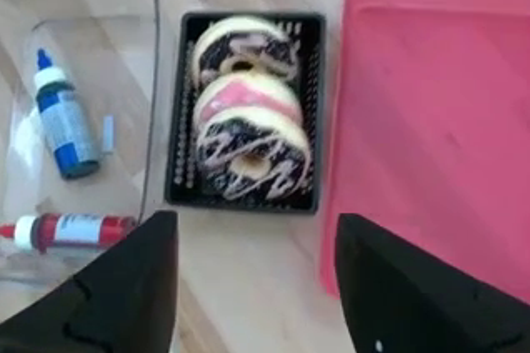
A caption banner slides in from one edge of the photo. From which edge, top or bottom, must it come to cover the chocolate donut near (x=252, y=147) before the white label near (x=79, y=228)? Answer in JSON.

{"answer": "top"}

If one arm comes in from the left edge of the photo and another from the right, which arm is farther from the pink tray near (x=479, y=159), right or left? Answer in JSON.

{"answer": "left"}

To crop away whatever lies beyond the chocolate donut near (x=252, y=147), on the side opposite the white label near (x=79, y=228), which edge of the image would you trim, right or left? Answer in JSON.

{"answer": "right"}

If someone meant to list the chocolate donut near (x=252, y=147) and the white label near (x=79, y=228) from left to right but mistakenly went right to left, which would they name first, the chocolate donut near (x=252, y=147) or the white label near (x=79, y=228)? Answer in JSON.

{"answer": "the chocolate donut"}

